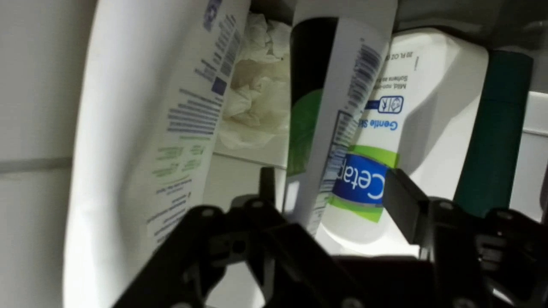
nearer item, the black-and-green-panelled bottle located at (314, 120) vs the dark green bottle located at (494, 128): the black-and-green-panelled bottle
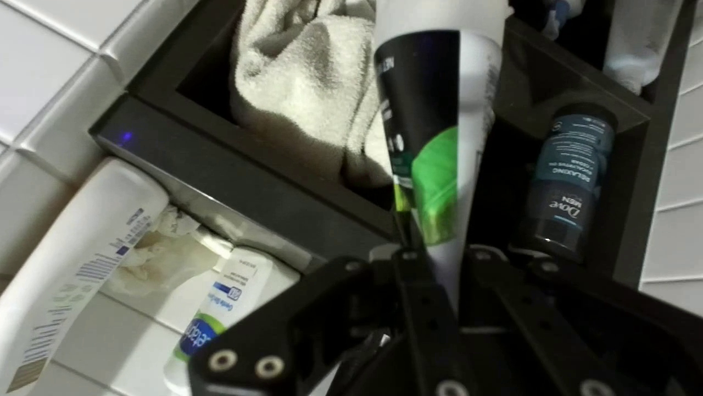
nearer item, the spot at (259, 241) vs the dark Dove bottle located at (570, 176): the spot at (259, 241)
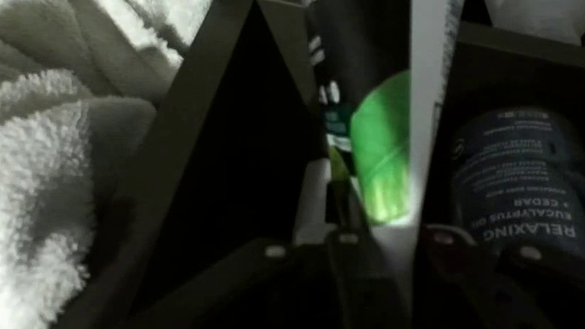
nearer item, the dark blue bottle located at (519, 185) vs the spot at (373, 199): the spot at (373, 199)
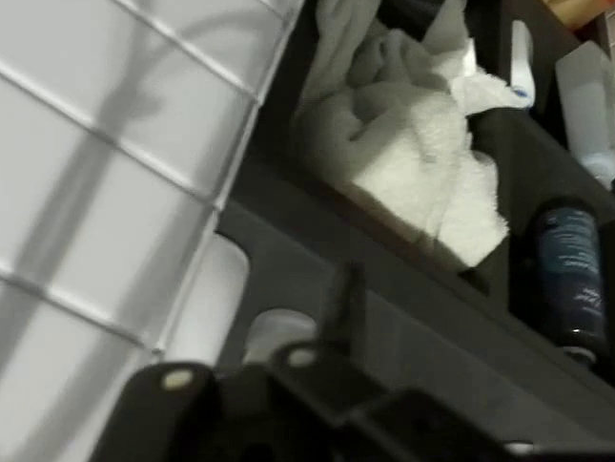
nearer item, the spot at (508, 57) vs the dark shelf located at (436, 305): the dark shelf located at (436, 305)
